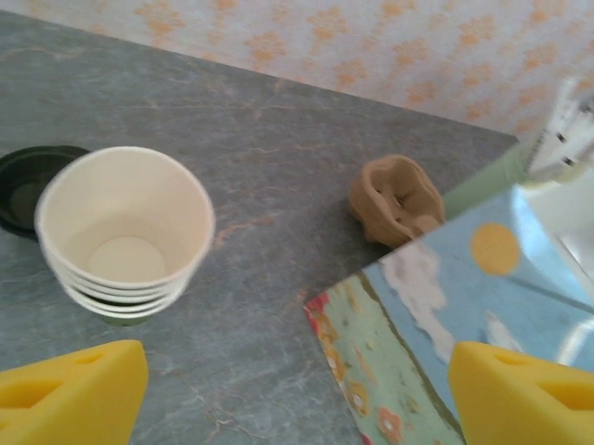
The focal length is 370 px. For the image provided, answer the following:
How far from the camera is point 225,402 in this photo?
0.34 m

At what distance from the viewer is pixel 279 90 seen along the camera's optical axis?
549mm

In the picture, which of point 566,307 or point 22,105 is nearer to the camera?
point 566,307

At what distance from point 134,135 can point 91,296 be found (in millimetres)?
254

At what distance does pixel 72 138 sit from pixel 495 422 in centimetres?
44.1

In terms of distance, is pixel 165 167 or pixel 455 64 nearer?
pixel 165 167

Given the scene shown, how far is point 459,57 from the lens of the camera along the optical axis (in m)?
0.57

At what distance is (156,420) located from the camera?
0.31 m

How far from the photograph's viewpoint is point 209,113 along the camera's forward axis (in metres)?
0.48

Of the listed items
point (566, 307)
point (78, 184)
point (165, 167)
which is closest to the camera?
point (566, 307)

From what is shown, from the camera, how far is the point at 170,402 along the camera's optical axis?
32.0cm

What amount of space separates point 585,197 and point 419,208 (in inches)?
8.76

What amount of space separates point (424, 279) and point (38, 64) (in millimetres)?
467

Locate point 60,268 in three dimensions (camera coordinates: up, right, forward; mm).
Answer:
(-24, -121, 189)

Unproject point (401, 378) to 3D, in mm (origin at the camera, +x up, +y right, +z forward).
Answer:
(-130, 91, 302)

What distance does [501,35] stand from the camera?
0.55m

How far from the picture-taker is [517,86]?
644mm

